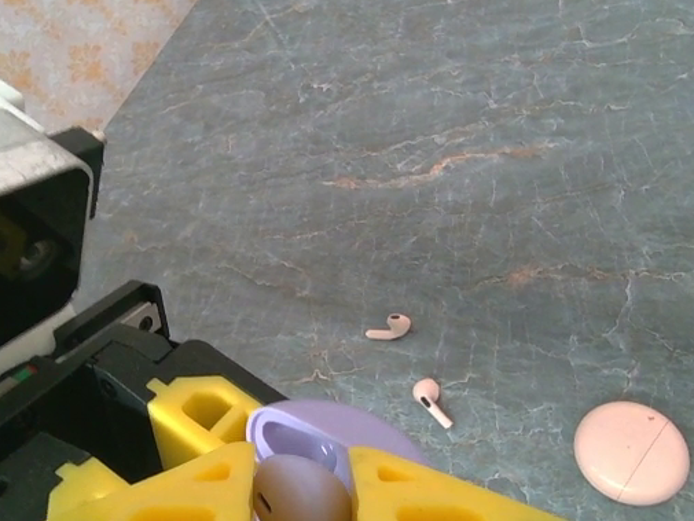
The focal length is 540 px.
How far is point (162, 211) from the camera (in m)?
0.55
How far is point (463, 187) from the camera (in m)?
0.40
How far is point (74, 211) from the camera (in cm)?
10.9
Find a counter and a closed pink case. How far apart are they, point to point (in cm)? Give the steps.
Counter: at (480, 109), depth: about 42.2 cm
Closed pink case: at (631, 454), depth: about 25.9 cm
Difference in the image plane: about 21.7 cm
Depth difference = 42.2 - 25.9 = 16.3 cm
Straight-line distance = sqrt(difference in the image plane^2 + depth difference^2) = sqrt(21.7^2 + 16.3^2) = 27.1 cm
